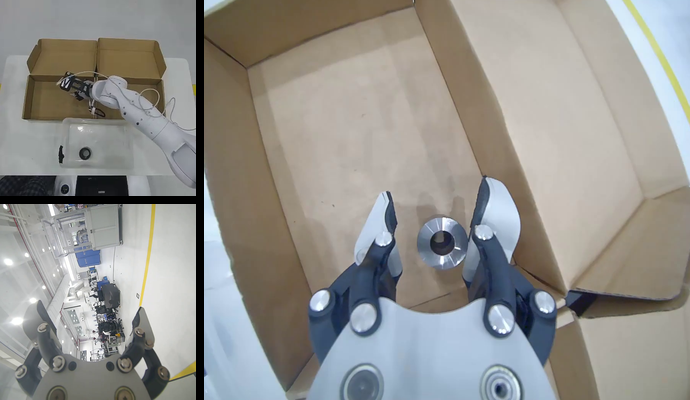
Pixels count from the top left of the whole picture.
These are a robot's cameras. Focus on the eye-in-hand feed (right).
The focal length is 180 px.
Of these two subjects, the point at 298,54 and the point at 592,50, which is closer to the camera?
the point at 298,54

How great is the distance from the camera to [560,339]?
0.517 ft

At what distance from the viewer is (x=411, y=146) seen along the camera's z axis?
0.602 feet

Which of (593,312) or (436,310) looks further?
(436,310)

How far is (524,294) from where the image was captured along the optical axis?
74 mm

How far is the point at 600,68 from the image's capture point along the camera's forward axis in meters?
0.217

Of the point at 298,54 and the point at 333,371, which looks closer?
the point at 333,371

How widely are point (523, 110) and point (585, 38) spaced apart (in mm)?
210

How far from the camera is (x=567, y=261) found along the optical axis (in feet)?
0.420

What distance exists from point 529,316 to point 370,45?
0.264 meters

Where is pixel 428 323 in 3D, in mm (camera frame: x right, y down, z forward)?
(-6, 38, 57)

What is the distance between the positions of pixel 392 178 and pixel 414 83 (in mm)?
104

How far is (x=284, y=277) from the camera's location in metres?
0.149

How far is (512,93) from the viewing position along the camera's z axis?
13.1 cm

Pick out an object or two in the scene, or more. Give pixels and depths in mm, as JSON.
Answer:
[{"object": "metal bushing", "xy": [442, 247], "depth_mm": 137}]

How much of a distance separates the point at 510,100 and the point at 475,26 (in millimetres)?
64

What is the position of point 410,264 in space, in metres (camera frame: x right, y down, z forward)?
(-0.037, 0.065, 0.183)

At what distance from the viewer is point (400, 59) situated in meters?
0.183
